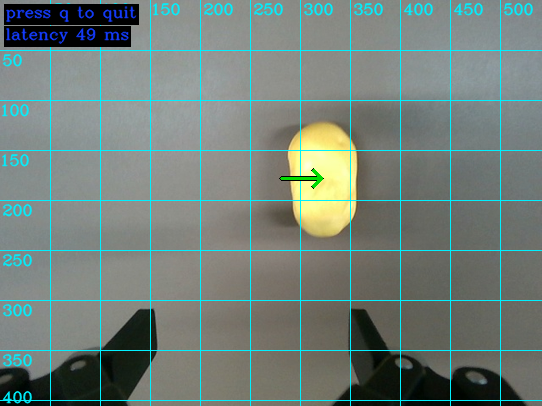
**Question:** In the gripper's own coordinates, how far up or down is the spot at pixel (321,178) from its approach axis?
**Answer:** 7.6 centimeters up

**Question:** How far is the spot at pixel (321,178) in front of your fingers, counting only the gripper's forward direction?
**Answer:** 8.4 centimeters

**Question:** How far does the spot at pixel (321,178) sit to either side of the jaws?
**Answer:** 4.5 centimeters to the right

